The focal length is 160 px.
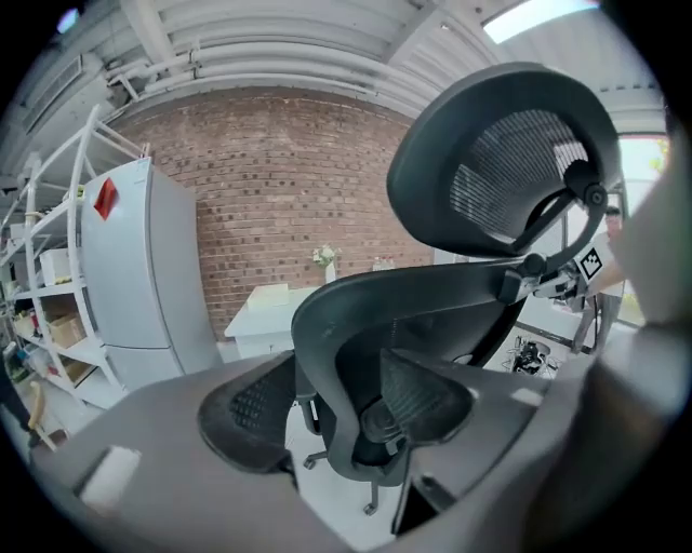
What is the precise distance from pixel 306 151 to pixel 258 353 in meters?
1.424

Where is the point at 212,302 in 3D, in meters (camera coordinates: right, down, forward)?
(-1.001, 0.230, 1.052)

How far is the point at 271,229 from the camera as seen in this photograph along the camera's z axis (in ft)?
3.704

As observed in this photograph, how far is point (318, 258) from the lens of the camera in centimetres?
115.3

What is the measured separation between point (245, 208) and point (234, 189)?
0.584ft

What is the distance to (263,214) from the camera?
1.089m

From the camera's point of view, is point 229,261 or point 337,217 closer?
point 229,261

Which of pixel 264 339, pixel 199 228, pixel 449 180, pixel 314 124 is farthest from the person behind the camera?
pixel 314 124

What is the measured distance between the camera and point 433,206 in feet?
0.390

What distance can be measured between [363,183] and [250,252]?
1085 mm

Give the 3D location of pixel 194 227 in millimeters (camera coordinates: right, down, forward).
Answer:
(-1000, -310, 852)

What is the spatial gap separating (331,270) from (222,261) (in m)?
0.823

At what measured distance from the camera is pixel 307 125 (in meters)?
1.059

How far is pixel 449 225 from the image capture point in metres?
0.125

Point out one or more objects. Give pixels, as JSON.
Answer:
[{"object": "headrest", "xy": [509, 162]}]

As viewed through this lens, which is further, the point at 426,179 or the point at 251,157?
the point at 251,157

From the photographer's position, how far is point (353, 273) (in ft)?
4.607

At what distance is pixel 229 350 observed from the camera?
3.592 feet
